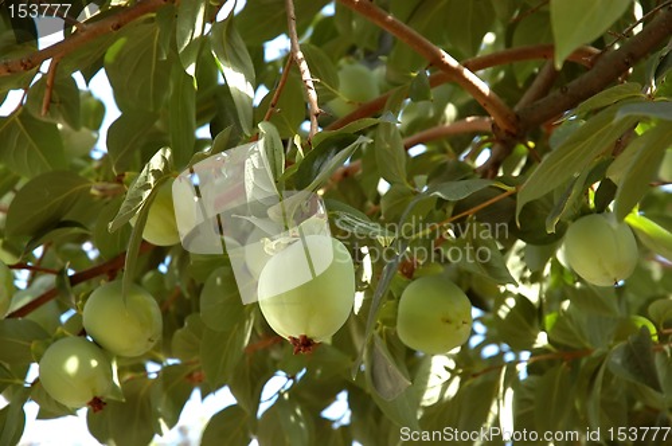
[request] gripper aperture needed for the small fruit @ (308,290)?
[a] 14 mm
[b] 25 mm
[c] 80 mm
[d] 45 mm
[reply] d
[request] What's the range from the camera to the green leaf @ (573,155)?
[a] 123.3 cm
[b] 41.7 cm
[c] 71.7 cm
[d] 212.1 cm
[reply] c
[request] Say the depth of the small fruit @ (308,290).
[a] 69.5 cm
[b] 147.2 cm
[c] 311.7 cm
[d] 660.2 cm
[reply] a
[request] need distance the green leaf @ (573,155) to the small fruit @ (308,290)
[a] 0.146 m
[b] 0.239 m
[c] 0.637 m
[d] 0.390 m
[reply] a
